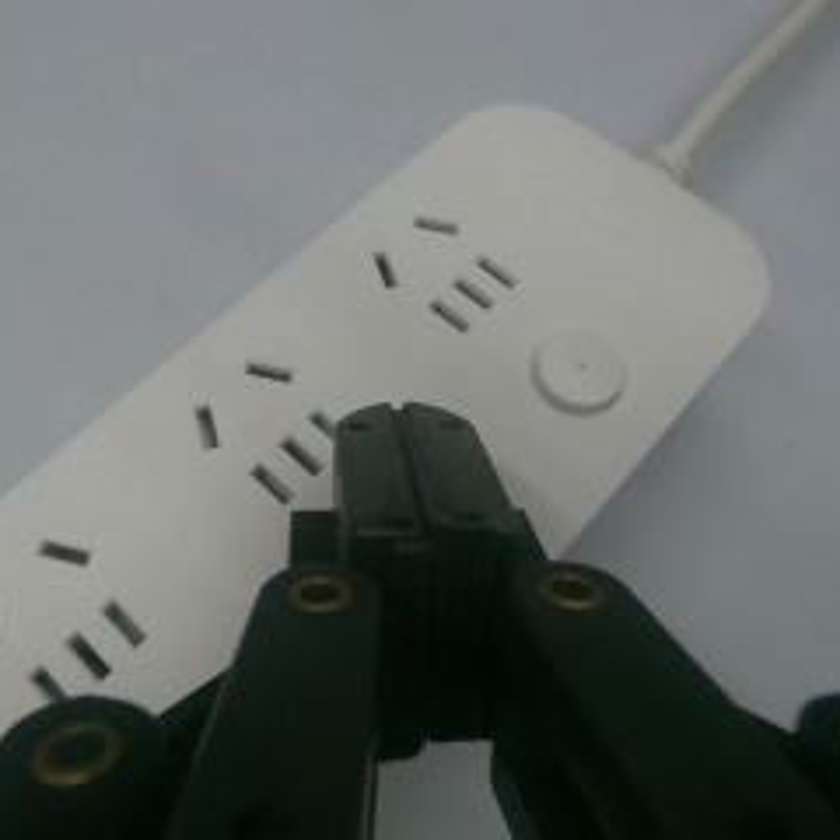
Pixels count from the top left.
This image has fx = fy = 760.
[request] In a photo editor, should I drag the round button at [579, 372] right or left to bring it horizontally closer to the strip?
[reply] Left.
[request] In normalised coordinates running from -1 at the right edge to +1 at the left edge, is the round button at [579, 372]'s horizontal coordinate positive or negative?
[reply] Negative.
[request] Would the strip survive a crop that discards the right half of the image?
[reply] Yes.
